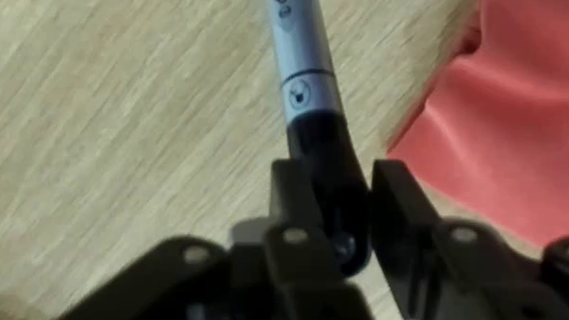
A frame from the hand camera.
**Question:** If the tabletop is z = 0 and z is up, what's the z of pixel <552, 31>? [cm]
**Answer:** 1.8

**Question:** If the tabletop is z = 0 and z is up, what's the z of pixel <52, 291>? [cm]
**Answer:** 0.0

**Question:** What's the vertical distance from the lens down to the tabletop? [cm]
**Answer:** 25.6

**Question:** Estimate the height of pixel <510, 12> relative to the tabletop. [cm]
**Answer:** 1.7

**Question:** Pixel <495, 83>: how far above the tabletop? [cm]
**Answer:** 1.9

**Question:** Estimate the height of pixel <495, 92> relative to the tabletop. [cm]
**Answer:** 1.8

